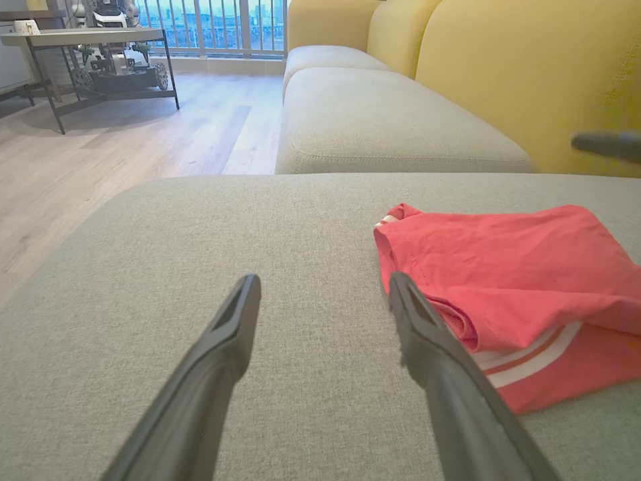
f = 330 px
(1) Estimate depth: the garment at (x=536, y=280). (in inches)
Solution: It's about 9.3in away.
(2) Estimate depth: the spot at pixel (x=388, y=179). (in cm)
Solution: About 47.4cm.
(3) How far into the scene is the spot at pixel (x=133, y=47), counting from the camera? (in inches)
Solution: Looks like 98.2in.
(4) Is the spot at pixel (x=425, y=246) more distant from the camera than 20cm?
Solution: Yes.
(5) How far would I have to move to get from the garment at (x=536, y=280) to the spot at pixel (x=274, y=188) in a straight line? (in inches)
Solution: I get 12.3in.
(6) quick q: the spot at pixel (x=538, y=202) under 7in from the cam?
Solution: No.
